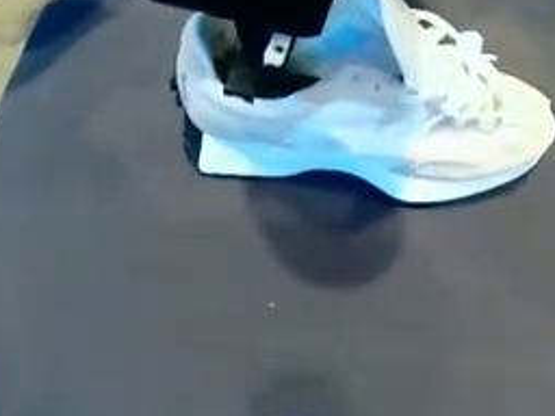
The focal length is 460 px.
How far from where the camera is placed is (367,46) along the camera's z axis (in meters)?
0.282

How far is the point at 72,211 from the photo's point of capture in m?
0.357

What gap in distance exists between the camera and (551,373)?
0.280m

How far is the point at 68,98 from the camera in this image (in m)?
0.411

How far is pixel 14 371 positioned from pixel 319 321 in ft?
0.801

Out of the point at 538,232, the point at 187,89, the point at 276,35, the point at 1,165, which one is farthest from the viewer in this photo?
the point at 1,165

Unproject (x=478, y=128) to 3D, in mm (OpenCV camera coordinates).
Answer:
(137, -59, 293)

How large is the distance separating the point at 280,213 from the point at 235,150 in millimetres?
58

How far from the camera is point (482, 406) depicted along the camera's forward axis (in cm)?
27.5

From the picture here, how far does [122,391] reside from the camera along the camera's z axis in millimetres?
293

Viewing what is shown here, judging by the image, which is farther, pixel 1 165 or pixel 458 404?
pixel 1 165

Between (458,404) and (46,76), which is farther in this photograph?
(46,76)

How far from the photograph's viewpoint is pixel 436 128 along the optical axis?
0.290m

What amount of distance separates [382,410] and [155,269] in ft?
0.635

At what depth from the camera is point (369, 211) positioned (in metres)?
0.340

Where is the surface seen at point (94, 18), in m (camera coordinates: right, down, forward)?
(-0.201, -0.225, 0.461)

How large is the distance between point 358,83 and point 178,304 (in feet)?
0.639

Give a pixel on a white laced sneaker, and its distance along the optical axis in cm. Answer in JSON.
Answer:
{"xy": [404, 89], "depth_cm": 26.5}
